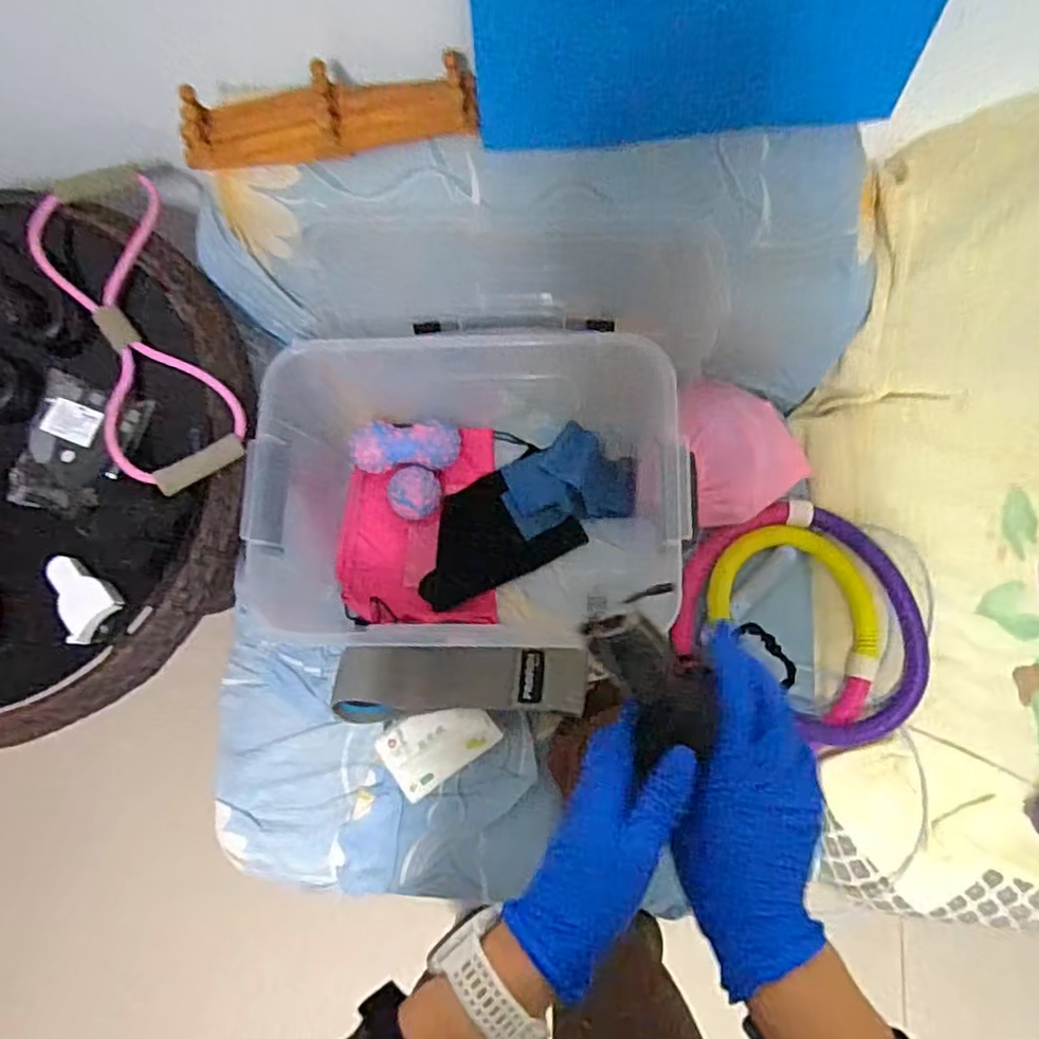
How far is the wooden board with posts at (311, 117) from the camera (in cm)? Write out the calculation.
Endpoints: (179, 136), (476, 85)
Real size ~ 30.5 cm
Size in pixels = sqrt((476 - 179)**2 + (136 - 85)**2) = 301 px
Focal length ~ 700 px
Distance from the camera = focal length * real size / size in pixels = 700 * 30.5 / 301 = 70.9 cm
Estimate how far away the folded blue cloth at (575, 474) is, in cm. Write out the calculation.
Endpoints: (502, 497), (633, 467)
Real size ~ 18.3 cm
Size in pixels = sqrt((633 - 502)**2 + (497 - 467)**2) = 134 px
Distance from the camera = focal length * real size / size in pixels = 700 * 18.3 / 134 = 95.6 cm
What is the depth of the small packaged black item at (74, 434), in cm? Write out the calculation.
Endpoints: (82, 379), (32, 508)
Real size ~ 14.9 cm
Size in pixels = sqrt((82 - 32)**2 + (508 - 379)**2) = 138 px
Distance from the camera = focal length * real size / size in pixels = 700 * 14.9 / 138 = 75.6 cm
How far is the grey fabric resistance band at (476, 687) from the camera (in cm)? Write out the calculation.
Endpoints: (333, 684), (588, 684)
Real size ~ 32.7 cm
Size in pixels = 588 - 333 = 255 px
Distance from the camera = focal length * real size / size in pixels = 700 * 32.7 / 255 = 89.8 cm
